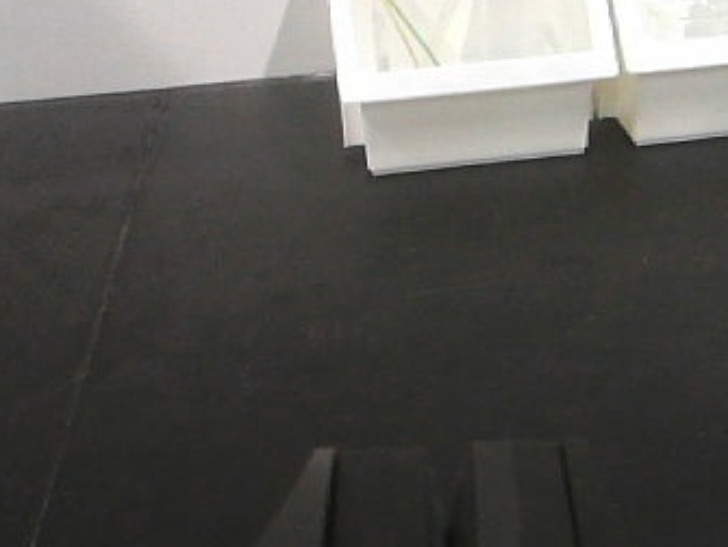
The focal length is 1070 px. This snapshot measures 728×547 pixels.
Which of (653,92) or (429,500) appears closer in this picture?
(429,500)

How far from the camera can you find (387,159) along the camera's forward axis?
24.12 inches

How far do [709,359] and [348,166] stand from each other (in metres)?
0.278

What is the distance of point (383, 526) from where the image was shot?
10.0 centimetres

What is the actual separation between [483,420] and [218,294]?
165 millimetres

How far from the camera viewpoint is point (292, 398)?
1.420 ft

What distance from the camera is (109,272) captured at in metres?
0.546

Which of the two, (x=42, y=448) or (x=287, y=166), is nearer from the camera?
(x=42, y=448)

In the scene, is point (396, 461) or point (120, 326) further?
point (120, 326)

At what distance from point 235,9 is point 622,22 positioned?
311 millimetres

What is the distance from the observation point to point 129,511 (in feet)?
1.261

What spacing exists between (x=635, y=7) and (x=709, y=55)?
50 millimetres

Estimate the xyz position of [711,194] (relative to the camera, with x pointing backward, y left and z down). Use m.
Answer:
(-0.555, -0.186, -0.043)

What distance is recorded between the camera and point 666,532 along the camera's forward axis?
0.344 metres

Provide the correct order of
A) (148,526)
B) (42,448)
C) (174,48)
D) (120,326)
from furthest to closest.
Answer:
1. (174,48)
2. (120,326)
3. (42,448)
4. (148,526)

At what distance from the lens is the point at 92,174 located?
25.91 inches

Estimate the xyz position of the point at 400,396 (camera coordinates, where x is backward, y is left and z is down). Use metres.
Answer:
(-0.426, -0.015, 0.049)

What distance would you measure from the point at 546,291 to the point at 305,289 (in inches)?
4.54

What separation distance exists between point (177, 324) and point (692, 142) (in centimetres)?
32.1

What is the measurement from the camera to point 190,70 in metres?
0.796

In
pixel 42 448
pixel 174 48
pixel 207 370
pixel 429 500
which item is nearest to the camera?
pixel 429 500

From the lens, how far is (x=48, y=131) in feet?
2.421

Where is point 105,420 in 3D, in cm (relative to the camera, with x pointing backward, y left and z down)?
(-43.4, 10.3, 5.9)
